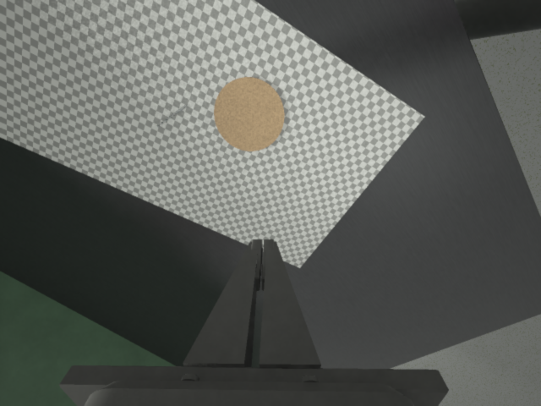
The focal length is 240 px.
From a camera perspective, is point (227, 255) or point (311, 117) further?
point (227, 255)

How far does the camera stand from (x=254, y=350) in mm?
632

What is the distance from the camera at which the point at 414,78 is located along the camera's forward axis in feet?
1.042

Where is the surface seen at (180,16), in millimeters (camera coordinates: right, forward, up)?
(-110, 292, 227)

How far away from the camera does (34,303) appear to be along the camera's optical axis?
20.68 inches

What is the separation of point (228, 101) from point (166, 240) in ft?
0.939

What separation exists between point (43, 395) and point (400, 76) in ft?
2.697

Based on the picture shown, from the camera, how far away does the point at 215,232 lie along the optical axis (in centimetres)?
44.8

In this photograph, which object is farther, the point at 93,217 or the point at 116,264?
the point at 116,264

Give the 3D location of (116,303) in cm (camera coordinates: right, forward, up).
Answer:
(-35.6, 55.4, -23.1)

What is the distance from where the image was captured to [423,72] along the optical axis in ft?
1.031

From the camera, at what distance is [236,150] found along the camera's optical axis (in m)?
0.371

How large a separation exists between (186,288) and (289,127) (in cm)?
40.2

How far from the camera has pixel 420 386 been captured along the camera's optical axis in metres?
0.069

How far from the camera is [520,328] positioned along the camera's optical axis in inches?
73.91

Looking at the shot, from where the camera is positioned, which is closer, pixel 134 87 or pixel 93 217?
pixel 134 87

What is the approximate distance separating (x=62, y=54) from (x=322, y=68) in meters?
0.342
